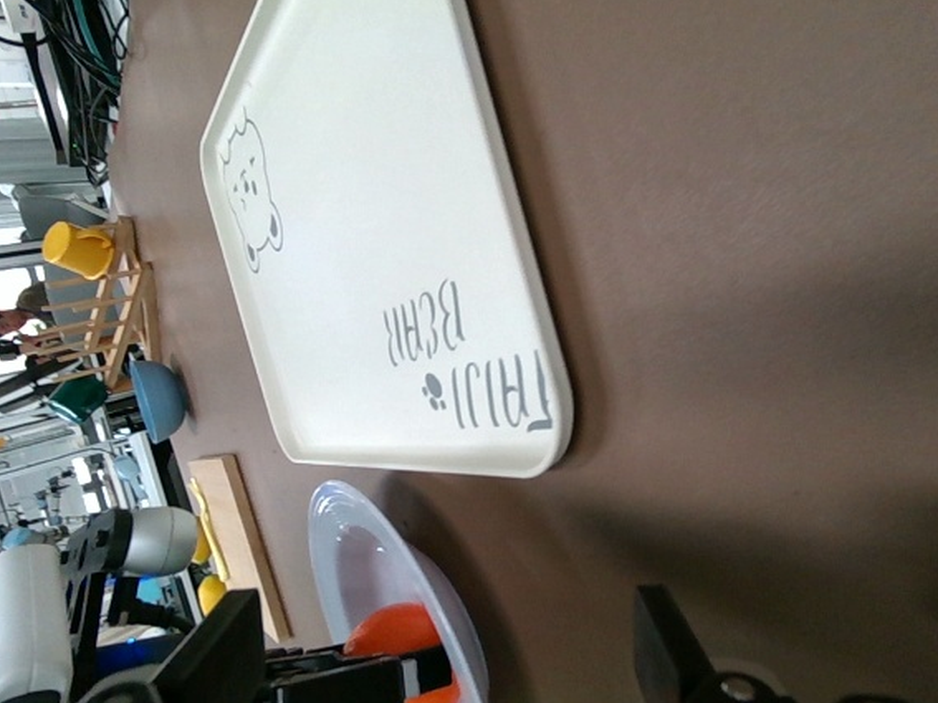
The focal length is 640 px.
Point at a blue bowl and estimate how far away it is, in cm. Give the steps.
Location: (159, 389)
Edges: (149, 361), (172, 431)
Size in the image = √((172 − 149)² + (431 − 361)²) = 74 px
Actual size ≈ 11.5 cm
Depth = focal length × actual size / size in the image = 640 × 11.5 / 74 = 99.5 cm
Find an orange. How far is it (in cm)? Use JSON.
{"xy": [401, 626], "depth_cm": 35.3}
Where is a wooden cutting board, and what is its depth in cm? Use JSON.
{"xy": [217, 475], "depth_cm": 84.3}
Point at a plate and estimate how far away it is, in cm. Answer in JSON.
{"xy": [364, 566], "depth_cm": 42.0}
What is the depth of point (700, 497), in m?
0.197
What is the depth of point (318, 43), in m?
0.322
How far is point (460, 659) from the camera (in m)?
0.293
